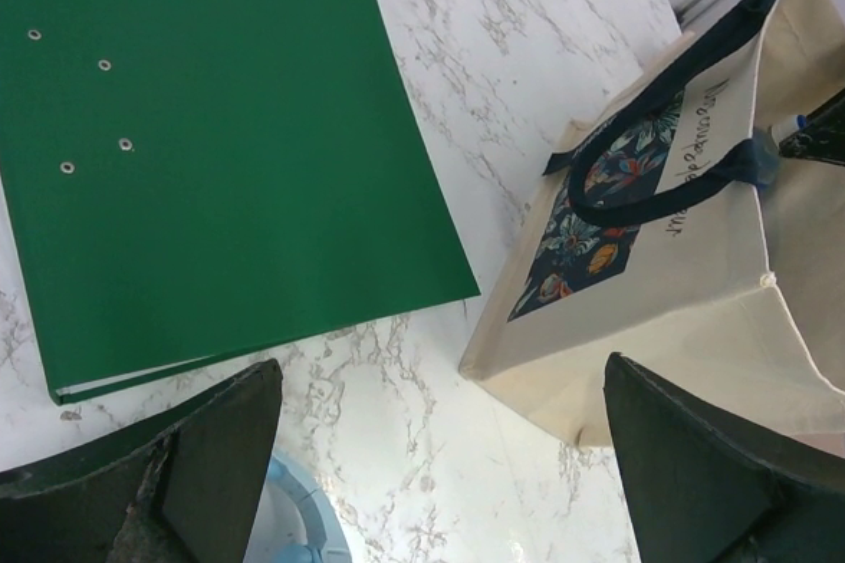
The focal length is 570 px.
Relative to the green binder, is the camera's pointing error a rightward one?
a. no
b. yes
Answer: b.
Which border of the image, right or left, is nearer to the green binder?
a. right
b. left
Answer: b.
